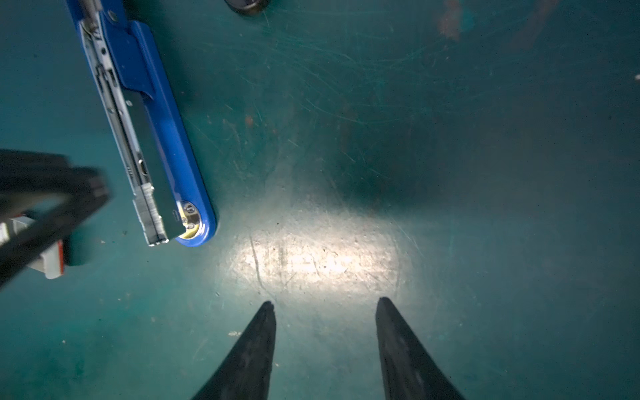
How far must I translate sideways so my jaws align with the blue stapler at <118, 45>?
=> About 12.4cm left.
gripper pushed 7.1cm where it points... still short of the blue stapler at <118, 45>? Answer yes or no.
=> Yes
